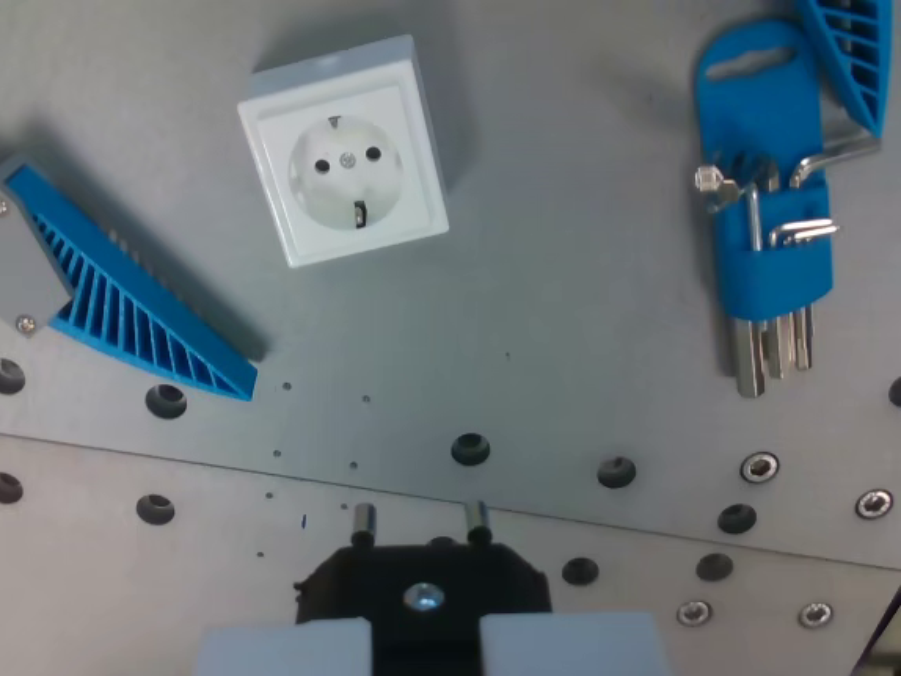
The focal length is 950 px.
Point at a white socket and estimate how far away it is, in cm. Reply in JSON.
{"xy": [338, 124], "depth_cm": 32.3}
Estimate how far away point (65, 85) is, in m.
0.354
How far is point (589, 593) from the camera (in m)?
0.481
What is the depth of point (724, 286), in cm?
38.8
